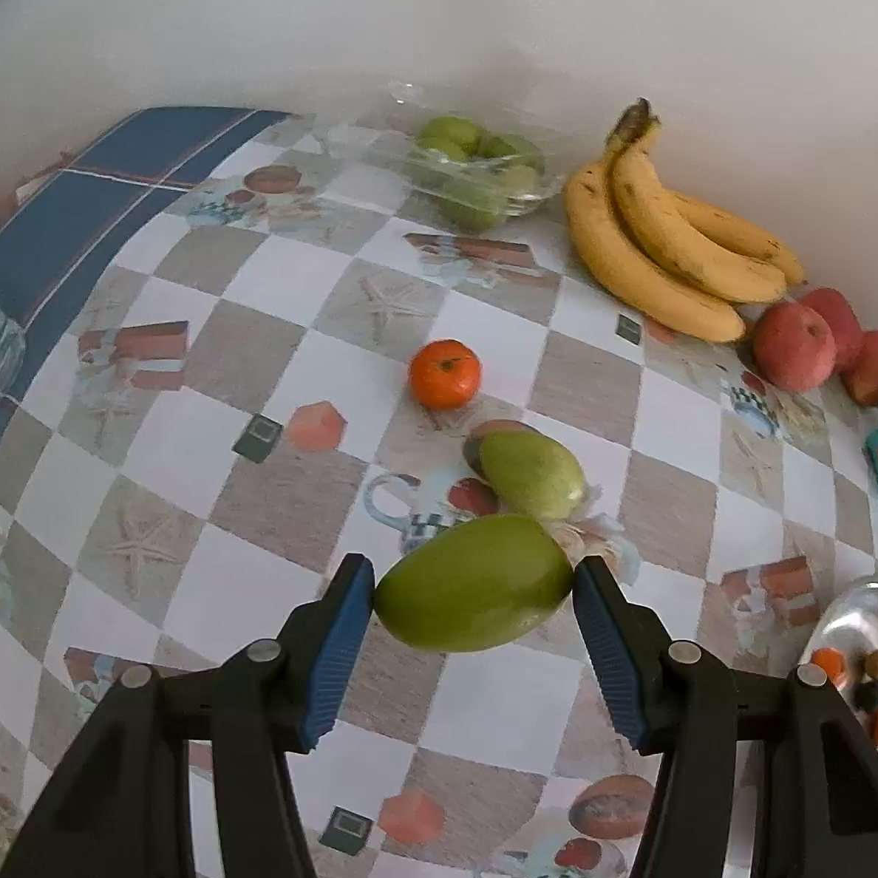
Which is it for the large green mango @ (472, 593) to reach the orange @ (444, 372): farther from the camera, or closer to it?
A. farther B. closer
A. farther
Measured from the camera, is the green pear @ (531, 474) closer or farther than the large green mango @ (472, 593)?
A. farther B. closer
A. farther
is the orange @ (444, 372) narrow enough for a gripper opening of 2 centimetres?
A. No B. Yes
A. No
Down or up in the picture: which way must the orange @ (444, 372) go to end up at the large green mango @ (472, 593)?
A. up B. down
B. down
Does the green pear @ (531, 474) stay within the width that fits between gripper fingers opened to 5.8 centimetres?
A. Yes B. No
A. Yes
